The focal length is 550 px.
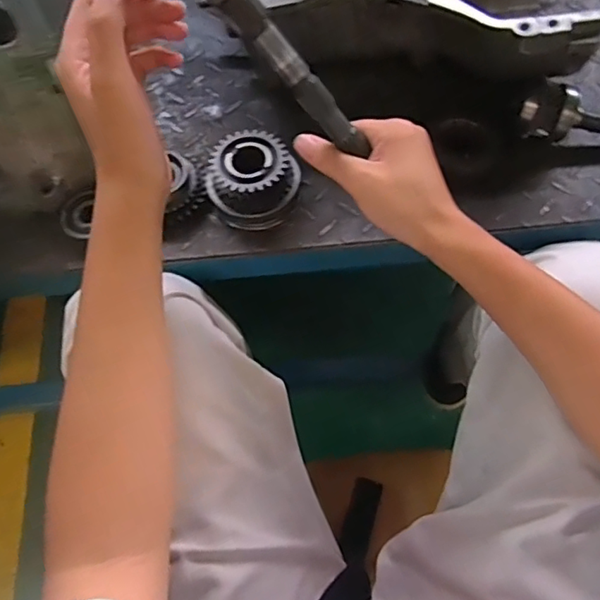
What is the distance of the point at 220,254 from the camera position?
0.491 metres

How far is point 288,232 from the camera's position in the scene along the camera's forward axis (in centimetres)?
49.7

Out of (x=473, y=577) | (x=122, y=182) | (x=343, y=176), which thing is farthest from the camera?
(x=473, y=577)

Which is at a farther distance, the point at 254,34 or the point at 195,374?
the point at 195,374

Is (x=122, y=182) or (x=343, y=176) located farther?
(x=343, y=176)

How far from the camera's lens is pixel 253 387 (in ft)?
1.480

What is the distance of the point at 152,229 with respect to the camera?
356 mm

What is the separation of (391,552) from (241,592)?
0.527 ft

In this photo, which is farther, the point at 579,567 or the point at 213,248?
the point at 213,248

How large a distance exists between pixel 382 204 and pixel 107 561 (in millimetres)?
275

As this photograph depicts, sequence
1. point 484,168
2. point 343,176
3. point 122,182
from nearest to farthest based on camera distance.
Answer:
point 122,182 → point 343,176 → point 484,168

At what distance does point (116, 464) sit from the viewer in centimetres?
34.9

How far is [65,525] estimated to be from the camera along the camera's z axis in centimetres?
33.4

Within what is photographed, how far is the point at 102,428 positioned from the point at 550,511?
312 millimetres

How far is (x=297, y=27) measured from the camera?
1.618 feet

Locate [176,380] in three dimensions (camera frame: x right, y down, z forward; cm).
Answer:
(-8.2, 5.5, 38.4)

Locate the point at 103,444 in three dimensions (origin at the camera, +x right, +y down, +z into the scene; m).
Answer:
(-0.117, 0.088, 0.347)

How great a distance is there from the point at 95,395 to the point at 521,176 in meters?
0.404

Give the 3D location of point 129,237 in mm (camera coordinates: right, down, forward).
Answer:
(-101, -38, 343)

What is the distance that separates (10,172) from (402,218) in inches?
12.97

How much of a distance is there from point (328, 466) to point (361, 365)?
373 mm

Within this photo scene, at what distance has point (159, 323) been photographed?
1.237ft

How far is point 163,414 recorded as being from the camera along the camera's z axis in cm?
37.4
